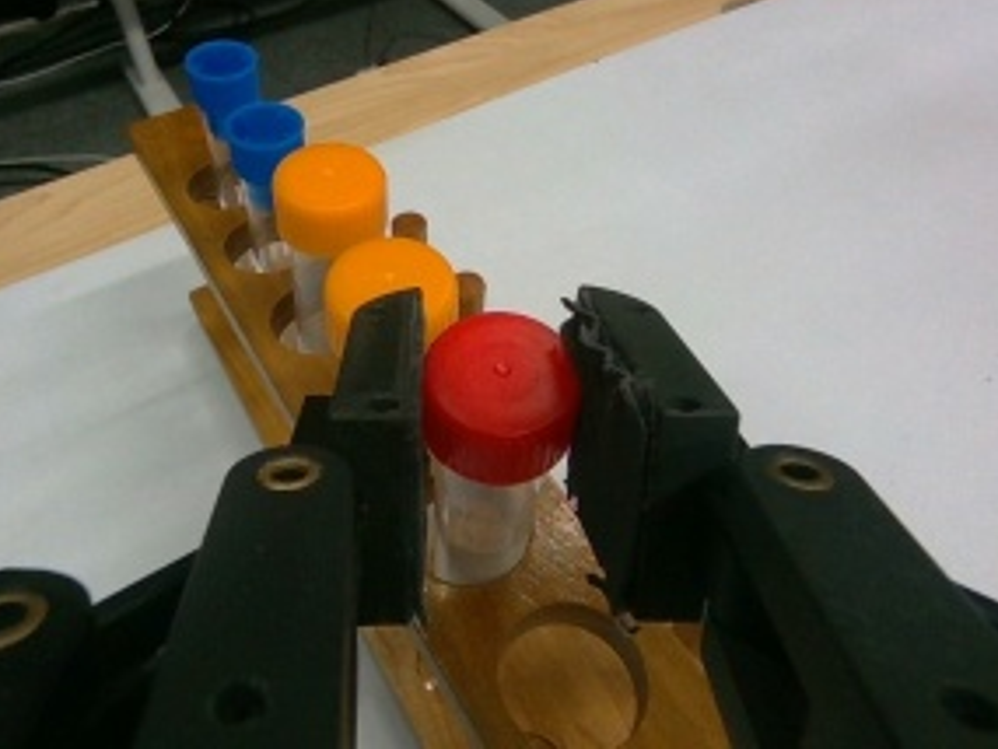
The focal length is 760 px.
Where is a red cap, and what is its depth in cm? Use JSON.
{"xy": [502, 390], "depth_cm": 8.8}
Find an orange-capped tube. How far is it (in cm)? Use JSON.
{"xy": [386, 267], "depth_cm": 10.4}
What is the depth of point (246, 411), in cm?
24.6
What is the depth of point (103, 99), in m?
1.619
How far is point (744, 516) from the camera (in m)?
0.068
